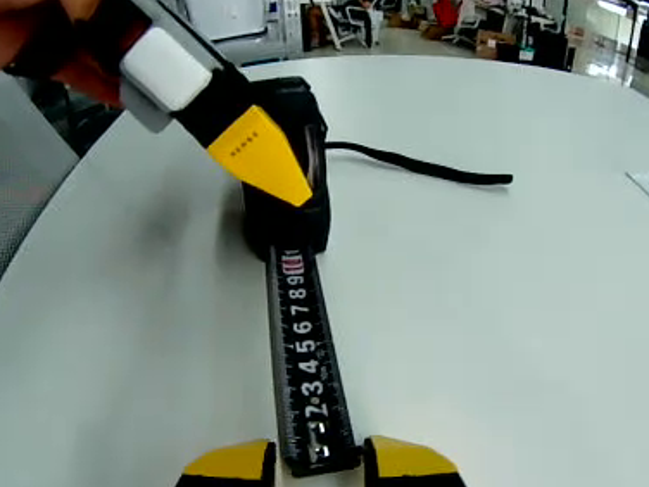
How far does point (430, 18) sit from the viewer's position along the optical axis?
443.2 cm

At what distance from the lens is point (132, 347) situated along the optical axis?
16.0 centimetres

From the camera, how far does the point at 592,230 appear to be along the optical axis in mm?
214

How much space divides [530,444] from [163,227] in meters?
0.247

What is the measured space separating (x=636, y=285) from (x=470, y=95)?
1.113ft

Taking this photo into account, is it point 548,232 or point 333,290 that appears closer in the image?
point 333,290

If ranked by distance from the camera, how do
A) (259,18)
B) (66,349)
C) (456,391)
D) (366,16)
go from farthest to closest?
(366,16) > (259,18) > (66,349) > (456,391)

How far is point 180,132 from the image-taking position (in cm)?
36.7

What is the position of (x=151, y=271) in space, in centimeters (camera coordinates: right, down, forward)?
(-10.4, 1.6, 20.1)

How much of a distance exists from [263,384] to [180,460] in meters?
0.049

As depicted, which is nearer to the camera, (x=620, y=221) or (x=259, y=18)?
(x=620, y=221)

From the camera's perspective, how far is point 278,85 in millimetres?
188

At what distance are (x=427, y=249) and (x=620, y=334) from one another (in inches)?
4.99

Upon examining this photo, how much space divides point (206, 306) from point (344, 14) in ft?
15.012

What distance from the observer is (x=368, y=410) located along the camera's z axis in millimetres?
134

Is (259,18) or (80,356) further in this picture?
(259,18)

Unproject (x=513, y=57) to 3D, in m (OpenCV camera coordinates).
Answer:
(2.259, -2.283, 3.574)

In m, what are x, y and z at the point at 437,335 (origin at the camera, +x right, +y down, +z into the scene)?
(0.053, 0.042, 0.160)

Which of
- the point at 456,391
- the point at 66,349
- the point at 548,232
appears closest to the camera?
the point at 456,391

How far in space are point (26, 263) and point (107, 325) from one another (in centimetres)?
12.8

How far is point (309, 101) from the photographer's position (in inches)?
7.36

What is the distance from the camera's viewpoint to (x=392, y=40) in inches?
164.92

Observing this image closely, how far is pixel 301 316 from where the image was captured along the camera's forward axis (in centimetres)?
15.1
